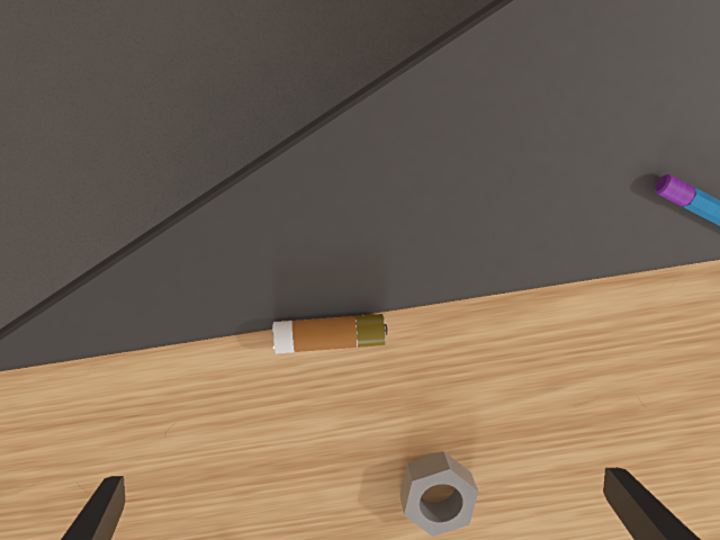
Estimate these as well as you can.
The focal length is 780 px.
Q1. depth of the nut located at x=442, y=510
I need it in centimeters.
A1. 38.0 cm

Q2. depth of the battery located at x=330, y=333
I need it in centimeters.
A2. 34.3 cm

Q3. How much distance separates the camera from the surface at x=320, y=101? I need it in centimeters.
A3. 105.1 cm

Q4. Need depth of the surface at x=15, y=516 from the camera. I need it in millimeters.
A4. 374 mm

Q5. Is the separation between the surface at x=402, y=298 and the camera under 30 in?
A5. yes

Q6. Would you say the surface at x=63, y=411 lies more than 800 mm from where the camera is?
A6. no

